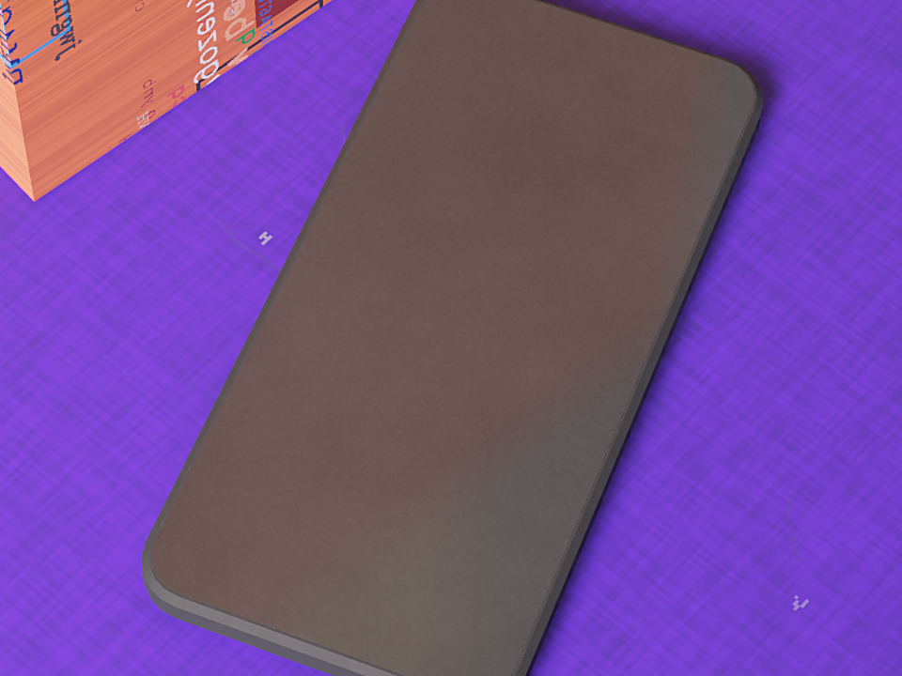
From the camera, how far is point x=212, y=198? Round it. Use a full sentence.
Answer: The distance between the lens and point x=212, y=198 is 66 centimetres.
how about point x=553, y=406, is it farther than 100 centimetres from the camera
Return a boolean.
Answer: False
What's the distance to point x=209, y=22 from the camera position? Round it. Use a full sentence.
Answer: Along the camera's viewing axis, point x=209, y=22 is 66 centimetres out.
